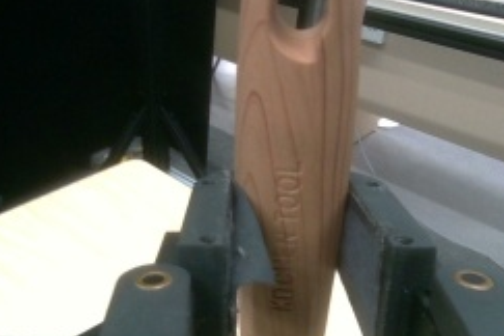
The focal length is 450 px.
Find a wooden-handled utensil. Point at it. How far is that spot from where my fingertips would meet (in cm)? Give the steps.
Where the fingertips would meet: at (279, 202), depth: about 11.2 cm
Wooden-handled utensil: at (297, 187), depth: about 9.1 cm
Forward = object depth - fingertip depth = 9.1 - 11.2 = -2.1 cm
Right of the fingertips: about 0.2 cm
Down from the fingertips: about -0.4 cm
Distance = sqrt(forward^2 + right^2 + down^2) = sqrt((-2.1)^2 + 0.2^2 + (-0.4)^2) = 2.1 cm
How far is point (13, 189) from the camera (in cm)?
117.5
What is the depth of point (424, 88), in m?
1.56
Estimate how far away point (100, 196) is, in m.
0.63
